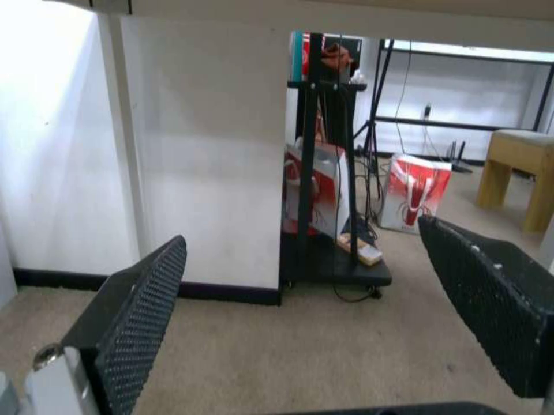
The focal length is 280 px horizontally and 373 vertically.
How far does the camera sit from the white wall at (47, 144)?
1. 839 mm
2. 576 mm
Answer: 1.
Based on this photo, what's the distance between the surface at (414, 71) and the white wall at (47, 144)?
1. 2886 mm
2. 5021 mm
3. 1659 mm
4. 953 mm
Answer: 1.
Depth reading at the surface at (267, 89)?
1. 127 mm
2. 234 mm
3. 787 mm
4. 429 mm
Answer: 3.
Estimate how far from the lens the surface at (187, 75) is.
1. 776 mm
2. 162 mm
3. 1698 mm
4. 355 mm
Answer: 1.
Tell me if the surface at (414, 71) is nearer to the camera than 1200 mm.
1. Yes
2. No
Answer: 2.
